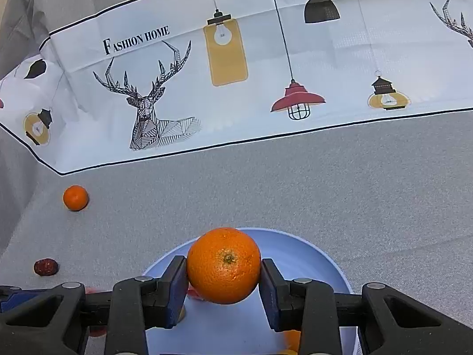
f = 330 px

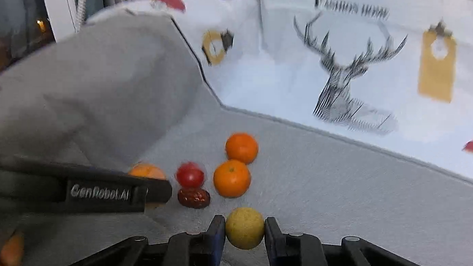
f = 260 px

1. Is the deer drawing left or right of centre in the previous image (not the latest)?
left
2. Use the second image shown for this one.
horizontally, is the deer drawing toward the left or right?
right
